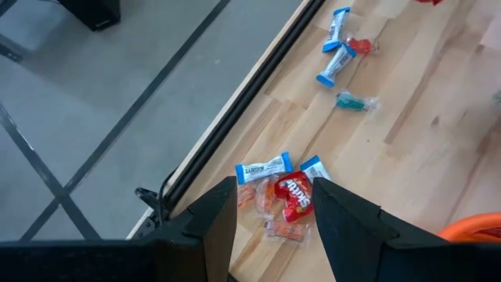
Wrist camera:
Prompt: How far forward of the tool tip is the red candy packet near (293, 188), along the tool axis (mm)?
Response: 233 millimeters

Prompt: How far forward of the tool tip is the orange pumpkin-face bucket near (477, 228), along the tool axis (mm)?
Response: 86 millimeters

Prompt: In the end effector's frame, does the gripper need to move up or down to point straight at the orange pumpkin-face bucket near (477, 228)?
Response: down

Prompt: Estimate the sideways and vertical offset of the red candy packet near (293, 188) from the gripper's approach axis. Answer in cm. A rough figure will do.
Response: 5 centimeters to the right / 13 centimeters down

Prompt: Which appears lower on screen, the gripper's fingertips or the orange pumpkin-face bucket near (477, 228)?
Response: the orange pumpkin-face bucket near (477, 228)

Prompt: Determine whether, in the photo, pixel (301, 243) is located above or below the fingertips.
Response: below

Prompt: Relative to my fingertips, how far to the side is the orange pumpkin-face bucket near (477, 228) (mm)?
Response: 187 millimeters to the right

